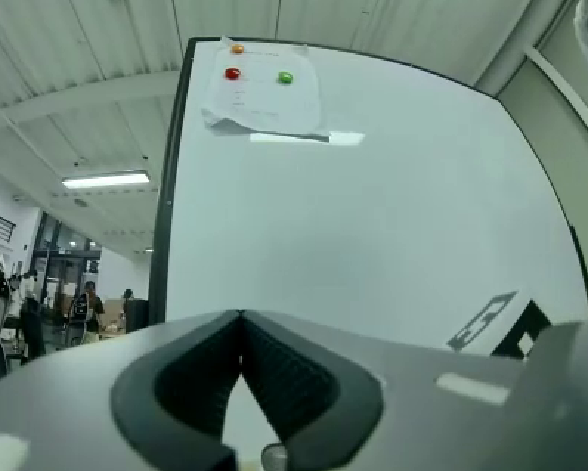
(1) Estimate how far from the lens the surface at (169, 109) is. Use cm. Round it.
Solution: 151 cm
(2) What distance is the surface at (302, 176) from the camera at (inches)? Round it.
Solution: 11 in
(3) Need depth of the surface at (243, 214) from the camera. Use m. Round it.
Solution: 0.25 m
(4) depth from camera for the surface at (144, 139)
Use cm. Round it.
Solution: 174 cm
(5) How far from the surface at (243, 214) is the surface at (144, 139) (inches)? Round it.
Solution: 88 in
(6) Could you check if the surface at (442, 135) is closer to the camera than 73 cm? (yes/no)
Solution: yes
